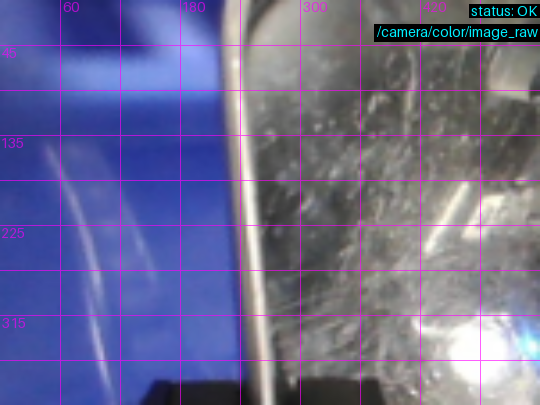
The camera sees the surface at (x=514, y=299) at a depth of 16.8 cm.
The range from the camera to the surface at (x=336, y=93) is 15.4 cm.
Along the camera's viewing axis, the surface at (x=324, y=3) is 14.9 cm out.
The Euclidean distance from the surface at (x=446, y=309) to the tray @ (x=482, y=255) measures 1.3 cm.
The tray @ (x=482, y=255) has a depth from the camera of 16.6 cm.
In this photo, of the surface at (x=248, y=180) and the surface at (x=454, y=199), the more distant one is the surface at (x=454, y=199).
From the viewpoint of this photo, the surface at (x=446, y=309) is 16.4 cm away.
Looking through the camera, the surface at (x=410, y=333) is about 16.2 cm away.
